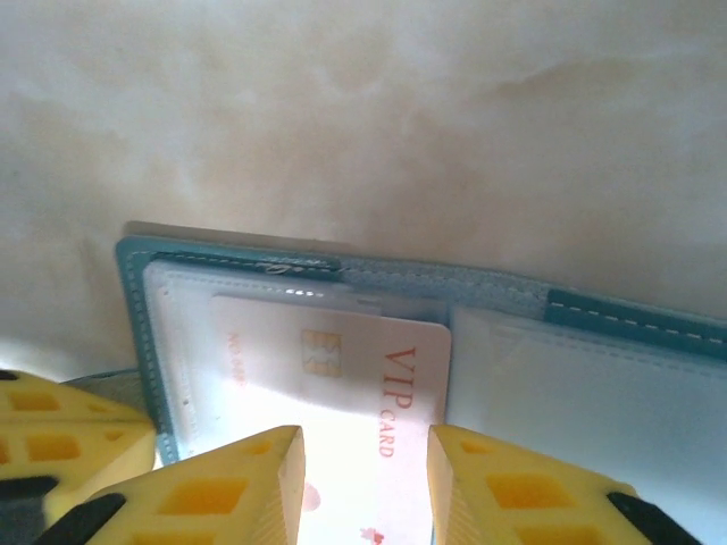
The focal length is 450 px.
<question>Find the depth of the credit card near x=341, y=341. No need to be exact.</question>
<answer>10 cm</answer>
<question>Which of pixel x=707, y=433 and pixel x=376, y=491 is the camera farther from?</question>
<answer>pixel x=376, y=491</answer>
<question>Camera distance of pixel x=372, y=509? No need to be exact.</question>
<answer>11 cm</answer>
<question>how far away is pixel x=486, y=299 from the camera in this shot
No need to be exact.</question>
<answer>9 cm</answer>
<question>Looking at this photo, what's the depth of pixel x=242, y=48? No need to be exact.</question>
<answer>9 cm</answer>
